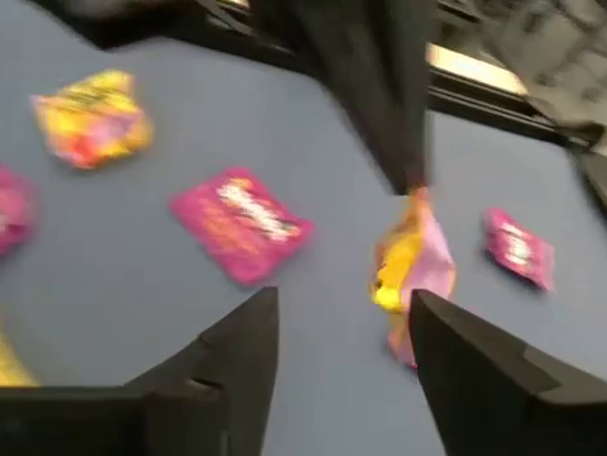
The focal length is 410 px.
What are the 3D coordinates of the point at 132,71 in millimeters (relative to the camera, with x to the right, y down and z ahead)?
(-146, -133, 349)

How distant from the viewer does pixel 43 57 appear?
12.71 inches

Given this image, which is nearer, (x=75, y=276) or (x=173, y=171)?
(x=75, y=276)

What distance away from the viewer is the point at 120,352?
219 mm

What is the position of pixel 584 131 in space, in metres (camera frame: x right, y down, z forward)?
(0.402, -0.138, 0.572)

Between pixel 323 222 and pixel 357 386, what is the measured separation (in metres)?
0.128

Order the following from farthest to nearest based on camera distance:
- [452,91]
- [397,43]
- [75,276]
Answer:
[452,91], [75,276], [397,43]

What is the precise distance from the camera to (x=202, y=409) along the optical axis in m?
0.050

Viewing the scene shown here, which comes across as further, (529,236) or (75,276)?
(529,236)

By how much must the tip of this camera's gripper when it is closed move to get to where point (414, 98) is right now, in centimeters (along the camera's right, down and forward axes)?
(2.0, -5.7, 1.0)

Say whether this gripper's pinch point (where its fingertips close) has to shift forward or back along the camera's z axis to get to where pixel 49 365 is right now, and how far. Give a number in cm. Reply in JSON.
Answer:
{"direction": "forward", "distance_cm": 9.5}

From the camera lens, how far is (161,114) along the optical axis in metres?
0.332

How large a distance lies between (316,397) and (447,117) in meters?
0.389

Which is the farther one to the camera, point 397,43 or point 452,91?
point 452,91

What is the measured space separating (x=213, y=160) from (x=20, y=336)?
0.572 ft

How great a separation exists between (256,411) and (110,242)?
8.20 inches

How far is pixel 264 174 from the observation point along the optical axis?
0.334m

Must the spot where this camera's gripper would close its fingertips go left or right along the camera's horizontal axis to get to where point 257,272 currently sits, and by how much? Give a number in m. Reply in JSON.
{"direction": "left", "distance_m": 0.043}

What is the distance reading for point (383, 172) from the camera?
0.407 ft

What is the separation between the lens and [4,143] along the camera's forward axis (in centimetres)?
26.7

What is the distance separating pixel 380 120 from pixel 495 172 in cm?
40.0

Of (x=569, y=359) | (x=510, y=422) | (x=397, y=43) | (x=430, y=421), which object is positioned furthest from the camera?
(x=569, y=359)

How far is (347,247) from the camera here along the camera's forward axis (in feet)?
1.050

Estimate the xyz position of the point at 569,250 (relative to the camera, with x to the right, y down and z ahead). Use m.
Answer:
(0.286, 0.024, 0.430)

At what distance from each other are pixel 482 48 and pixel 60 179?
3587 mm

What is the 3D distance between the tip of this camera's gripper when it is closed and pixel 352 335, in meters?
0.177

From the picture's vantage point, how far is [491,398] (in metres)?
0.066
